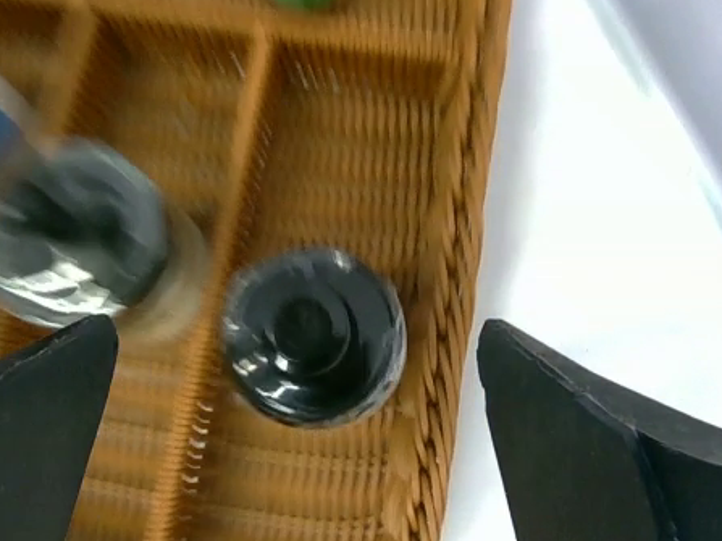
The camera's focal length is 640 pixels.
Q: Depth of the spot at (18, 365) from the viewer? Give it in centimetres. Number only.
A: 11
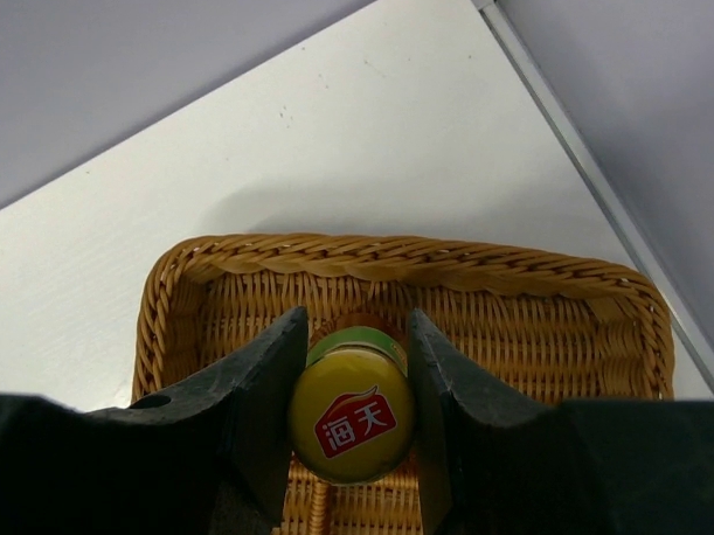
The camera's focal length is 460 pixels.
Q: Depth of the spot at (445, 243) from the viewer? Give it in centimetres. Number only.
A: 25
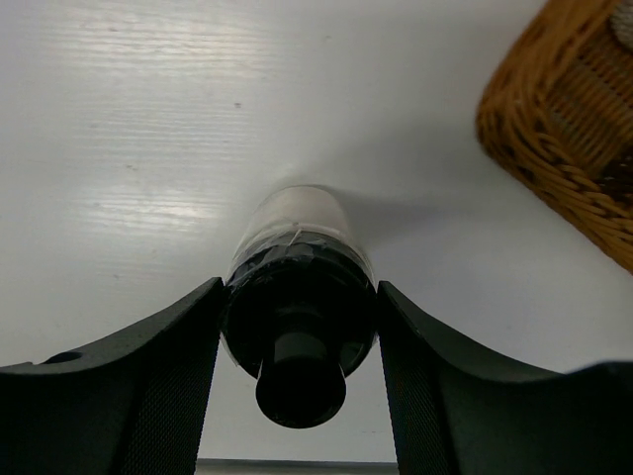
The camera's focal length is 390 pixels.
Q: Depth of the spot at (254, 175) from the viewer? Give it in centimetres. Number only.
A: 24
